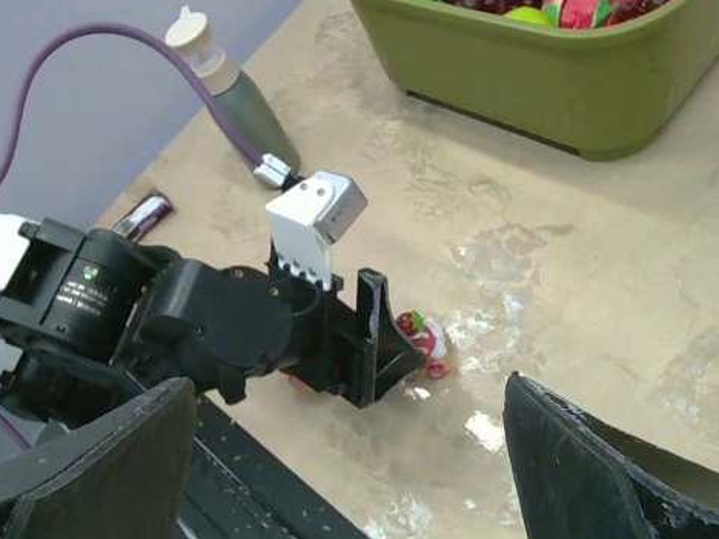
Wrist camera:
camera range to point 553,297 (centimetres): 54.3
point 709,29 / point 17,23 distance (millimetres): 719
